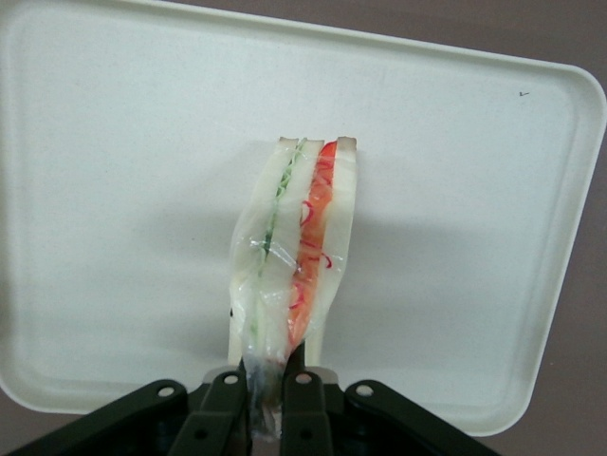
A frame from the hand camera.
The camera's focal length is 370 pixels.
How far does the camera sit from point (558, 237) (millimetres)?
255 millimetres
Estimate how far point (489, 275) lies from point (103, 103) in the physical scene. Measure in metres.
0.279 metres
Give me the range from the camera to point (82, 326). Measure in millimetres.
250 millimetres
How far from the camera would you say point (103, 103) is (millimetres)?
222 millimetres
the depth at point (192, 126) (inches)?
9.0 inches
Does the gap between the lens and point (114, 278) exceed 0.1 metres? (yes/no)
yes
